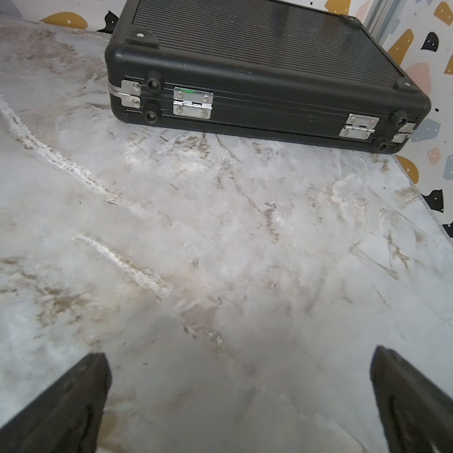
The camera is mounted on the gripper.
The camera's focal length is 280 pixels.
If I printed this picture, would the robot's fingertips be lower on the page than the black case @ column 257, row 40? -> yes
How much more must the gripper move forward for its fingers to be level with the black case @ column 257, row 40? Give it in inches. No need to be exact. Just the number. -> 10
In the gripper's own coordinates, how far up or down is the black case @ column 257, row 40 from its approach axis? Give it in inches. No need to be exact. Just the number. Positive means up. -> 4
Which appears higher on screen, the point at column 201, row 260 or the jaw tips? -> the point at column 201, row 260
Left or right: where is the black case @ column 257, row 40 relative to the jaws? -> right
